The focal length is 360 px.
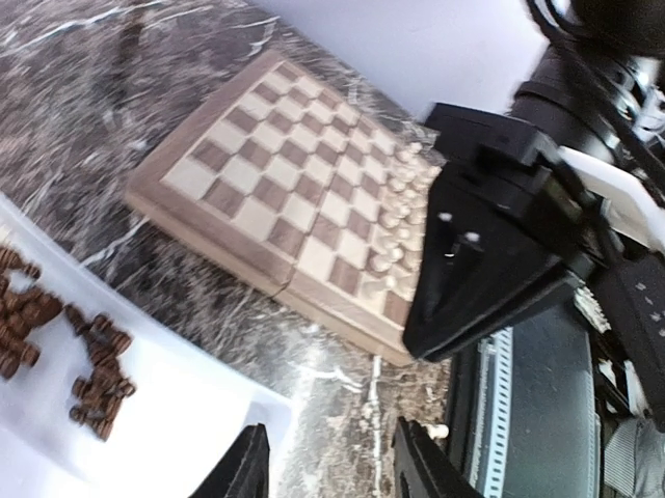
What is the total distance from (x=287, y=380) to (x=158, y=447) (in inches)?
4.28

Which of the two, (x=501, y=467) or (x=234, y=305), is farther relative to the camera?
(x=501, y=467)

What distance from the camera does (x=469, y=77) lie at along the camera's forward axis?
566mm

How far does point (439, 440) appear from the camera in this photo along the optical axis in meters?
0.304

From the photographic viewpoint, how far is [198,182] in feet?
0.858

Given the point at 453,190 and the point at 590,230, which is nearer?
the point at 590,230

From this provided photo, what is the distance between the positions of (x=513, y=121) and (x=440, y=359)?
11.3 cm

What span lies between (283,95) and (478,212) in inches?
11.90

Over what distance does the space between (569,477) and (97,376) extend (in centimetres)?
65.2

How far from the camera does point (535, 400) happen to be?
0.421m

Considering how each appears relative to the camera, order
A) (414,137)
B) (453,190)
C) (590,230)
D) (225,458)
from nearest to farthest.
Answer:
1. (225,458)
2. (590,230)
3. (453,190)
4. (414,137)

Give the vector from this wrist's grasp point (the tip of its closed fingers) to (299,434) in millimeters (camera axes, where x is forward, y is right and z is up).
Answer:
(149, -20, -83)

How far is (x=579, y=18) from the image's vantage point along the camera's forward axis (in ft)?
0.305

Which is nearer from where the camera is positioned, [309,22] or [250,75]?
[250,75]

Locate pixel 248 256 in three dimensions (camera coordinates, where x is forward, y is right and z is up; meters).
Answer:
(0.257, -0.055, -0.005)

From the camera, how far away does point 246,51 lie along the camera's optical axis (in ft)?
1.364

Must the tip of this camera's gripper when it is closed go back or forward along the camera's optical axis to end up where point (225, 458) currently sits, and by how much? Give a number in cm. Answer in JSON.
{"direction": "back", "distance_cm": 2.1}

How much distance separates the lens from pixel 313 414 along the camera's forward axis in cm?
25.4

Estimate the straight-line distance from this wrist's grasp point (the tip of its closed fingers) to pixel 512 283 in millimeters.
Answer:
84

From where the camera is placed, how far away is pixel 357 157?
15.24 inches

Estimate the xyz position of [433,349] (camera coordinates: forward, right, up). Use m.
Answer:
(0.151, 0.049, -0.044)

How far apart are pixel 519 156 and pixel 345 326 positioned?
215mm

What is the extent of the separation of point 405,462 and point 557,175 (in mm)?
99

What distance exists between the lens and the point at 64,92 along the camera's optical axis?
0.246 meters

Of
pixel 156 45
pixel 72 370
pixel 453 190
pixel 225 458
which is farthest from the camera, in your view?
pixel 156 45

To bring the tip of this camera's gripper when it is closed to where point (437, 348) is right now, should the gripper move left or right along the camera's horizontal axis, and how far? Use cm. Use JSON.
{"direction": "right", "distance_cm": 4.9}

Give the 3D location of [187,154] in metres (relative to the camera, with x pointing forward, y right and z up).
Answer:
(0.267, -0.110, 0.078)
